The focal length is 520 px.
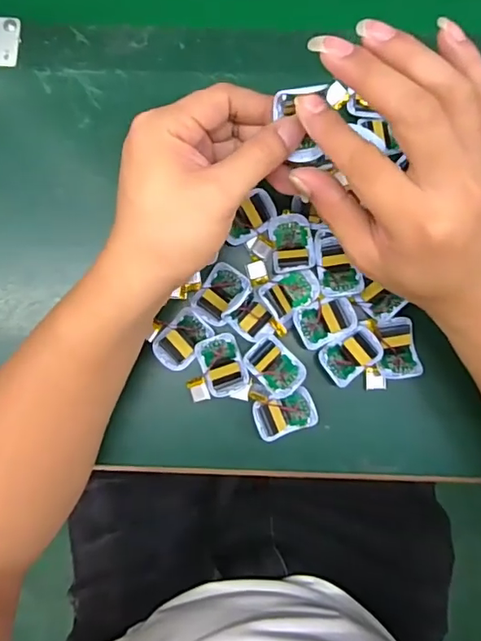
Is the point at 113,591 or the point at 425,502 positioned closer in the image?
the point at 113,591

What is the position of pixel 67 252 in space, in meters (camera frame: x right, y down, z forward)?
(-0.130, -0.051, 0.383)

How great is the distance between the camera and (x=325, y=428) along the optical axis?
15.22 inches

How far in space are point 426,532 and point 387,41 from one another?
49.1 cm

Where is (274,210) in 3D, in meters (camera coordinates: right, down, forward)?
(0.025, -0.080, 0.371)

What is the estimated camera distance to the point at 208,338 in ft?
1.214

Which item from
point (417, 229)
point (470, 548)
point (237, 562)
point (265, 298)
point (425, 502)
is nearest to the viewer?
point (417, 229)

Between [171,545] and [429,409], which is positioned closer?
[429,409]

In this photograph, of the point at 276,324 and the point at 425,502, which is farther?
the point at 425,502

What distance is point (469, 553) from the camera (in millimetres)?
1208

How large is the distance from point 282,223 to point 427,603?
41.5 centimetres

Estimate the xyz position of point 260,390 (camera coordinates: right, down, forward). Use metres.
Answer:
(0.014, 0.049, 0.379)

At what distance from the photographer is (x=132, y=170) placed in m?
0.267

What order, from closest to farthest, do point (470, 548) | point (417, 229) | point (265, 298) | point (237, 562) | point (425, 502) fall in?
point (417, 229), point (265, 298), point (237, 562), point (425, 502), point (470, 548)

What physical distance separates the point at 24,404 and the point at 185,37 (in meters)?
0.292

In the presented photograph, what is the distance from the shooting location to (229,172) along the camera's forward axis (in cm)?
26.6

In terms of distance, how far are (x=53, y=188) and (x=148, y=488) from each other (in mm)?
300

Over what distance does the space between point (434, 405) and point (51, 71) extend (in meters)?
0.384

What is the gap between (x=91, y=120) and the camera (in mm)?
381

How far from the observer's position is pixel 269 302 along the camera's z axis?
14.40 inches

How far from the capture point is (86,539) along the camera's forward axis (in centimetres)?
53.0

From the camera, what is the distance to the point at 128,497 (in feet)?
1.682

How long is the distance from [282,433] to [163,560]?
21.3 cm
